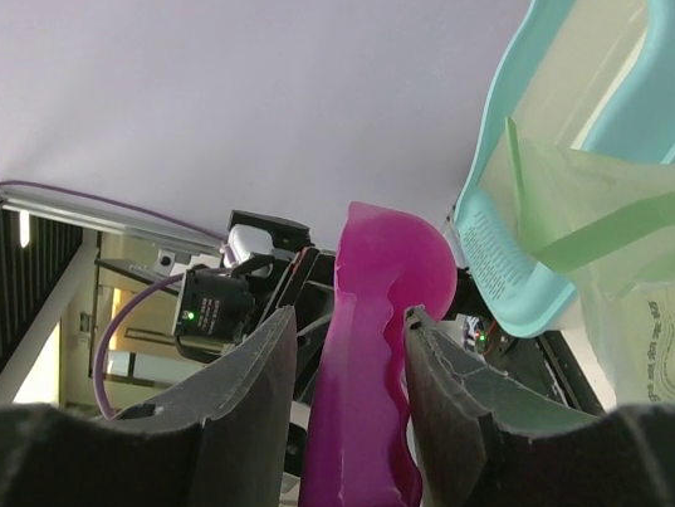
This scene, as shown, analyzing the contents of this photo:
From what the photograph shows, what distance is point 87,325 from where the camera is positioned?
5.467 meters

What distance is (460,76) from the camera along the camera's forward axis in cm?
90.6

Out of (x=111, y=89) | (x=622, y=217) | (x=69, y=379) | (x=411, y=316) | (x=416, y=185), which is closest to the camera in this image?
(x=411, y=316)

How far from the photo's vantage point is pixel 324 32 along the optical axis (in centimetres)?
85.1

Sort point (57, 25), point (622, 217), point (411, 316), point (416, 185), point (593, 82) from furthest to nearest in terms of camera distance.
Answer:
point (416, 185)
point (57, 25)
point (593, 82)
point (622, 217)
point (411, 316)

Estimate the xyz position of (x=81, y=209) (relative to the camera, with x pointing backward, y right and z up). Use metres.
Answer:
(-1.029, -0.529, 0.091)

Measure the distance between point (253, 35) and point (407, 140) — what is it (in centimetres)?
34.7

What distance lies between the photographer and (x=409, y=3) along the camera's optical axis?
0.828 m

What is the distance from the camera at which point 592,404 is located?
1.906 feet

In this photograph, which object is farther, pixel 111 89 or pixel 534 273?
pixel 111 89

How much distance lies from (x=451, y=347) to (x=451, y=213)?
1.000 m

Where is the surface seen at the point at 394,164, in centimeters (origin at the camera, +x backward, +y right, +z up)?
(-101.2, 11.8, 18.4)

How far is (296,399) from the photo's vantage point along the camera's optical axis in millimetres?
323

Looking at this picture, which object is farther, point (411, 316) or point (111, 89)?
point (111, 89)

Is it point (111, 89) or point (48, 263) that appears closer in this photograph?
point (111, 89)

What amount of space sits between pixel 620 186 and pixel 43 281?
5135mm

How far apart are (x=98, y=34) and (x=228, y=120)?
9.75 inches

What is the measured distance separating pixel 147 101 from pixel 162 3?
0.574ft

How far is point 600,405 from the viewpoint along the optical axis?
22.37 inches

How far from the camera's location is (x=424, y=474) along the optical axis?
0.342 ft

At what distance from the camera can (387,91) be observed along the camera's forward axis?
91.8 centimetres

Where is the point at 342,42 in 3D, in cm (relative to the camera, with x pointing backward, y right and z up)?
(-86.2, 1.0, 36.9)

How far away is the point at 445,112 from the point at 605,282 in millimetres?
759
